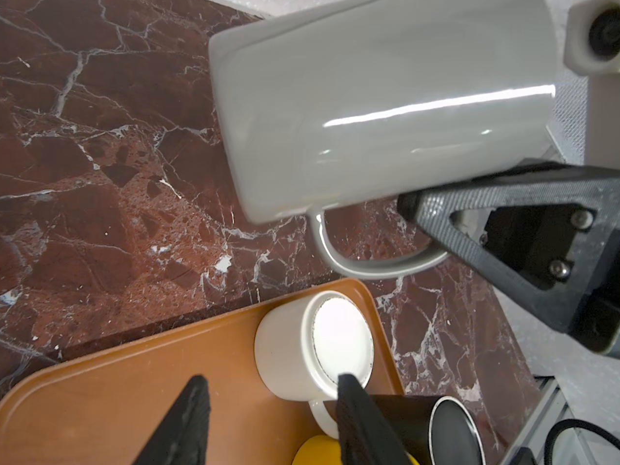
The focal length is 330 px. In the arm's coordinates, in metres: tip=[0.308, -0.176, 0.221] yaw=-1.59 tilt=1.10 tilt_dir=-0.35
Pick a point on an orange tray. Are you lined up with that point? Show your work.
Orange tray: pixel (71, 425)
Spot straight below the gripper: (119, 408)
Gap right in the picture ≈ -0.029 m
Gap up in the picture ≈ -0.010 m
Picture right, in the arm's axes = (cos(yaw), sin(yaw)) = (cos(-1.59), sin(-1.59)) = (-0.019, -1.000)
Picture up, in the arm's axes = (-sin(yaw), cos(yaw)) = (1.000, -0.019)
Move = gap right * picture right + gap up * picture up = -0.029 * (-0.019, -1.000) + (-0.010) * (1.000, -0.019) = (-0.009, 0.029) m
Goal = tip + move = (0.308, -0.176) + (-0.009, 0.029) = (0.299, -0.147) m
Length of the move = sqrt((-0.009)^2 + 0.029^2) = 0.030 m
Lined up (within 0.02 m)? 0.030 >= 0.02, so no
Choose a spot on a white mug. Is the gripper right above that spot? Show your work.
White mug: pixel (390, 92)
Spot straight below the gripper: (119, 408)
Gap right in the picture ≈ 0.017 m
Gap up in the picture ≈ 0.082 m
Picture right, in the arm's axes = (cos(yaw), sin(yaw)) = (cos(-1.59), sin(-1.59)) = (-0.019, -1.000)
Picture up, in the arm's axes = (-sin(yaw), cos(yaw)) = (1.000, -0.019)
Move = gap right * picture right + gap up * picture up = 0.017 * (-0.019, -1.000) + 0.082 * (1.000, -0.019) = (0.082, -0.019) m
Goal = tip + move = (0.308, -0.176) + (0.082, -0.019) = (0.390, -0.195) m
Length of the move = sqrt(0.082^2 + (-0.019)^2) = 0.084 m
Lined up (within 0.02 m)? 0.084 >= 0.02, so no
